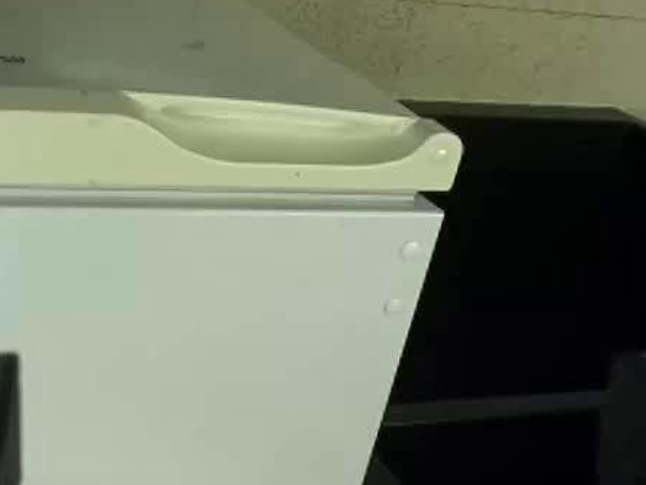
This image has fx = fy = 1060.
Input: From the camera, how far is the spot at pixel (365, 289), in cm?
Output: Its depth is about 55.8 cm.
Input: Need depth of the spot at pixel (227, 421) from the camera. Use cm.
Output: Approximately 55.9 cm.
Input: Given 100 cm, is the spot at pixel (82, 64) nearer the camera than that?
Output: Yes.
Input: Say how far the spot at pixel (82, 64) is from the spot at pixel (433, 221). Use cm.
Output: Close to 19.2 cm.
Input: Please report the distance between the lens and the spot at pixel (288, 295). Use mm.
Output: About 541 mm.
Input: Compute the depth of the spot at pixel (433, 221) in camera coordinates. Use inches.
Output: 21.7 in from the camera.
